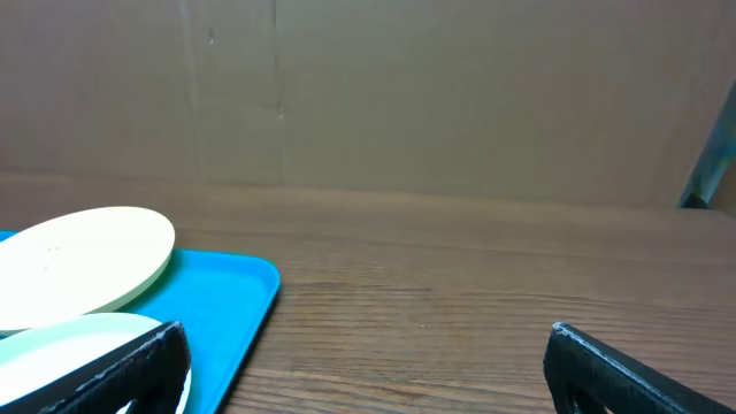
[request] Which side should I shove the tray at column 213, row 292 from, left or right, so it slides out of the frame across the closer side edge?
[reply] Right
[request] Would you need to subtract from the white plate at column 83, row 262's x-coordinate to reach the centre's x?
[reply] No
